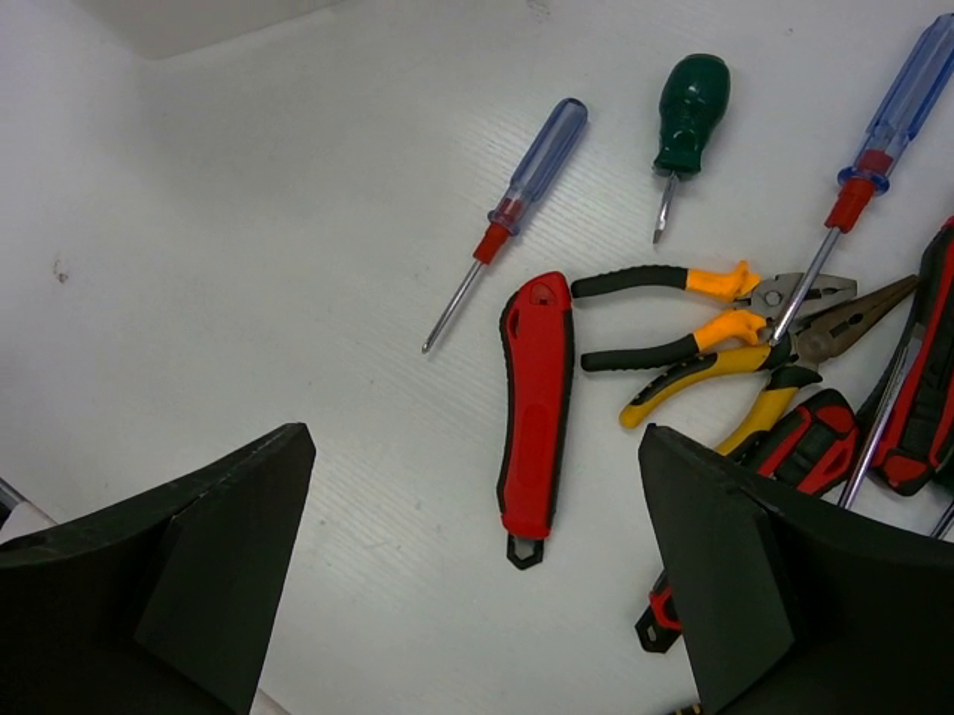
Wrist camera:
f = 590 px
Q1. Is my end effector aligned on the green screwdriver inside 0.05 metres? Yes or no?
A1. no

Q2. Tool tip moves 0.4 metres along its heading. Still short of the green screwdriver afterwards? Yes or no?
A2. no

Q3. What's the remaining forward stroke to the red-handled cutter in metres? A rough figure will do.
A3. approximately 0.10 metres

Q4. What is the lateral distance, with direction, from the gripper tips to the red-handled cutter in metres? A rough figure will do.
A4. right: 0.03 metres

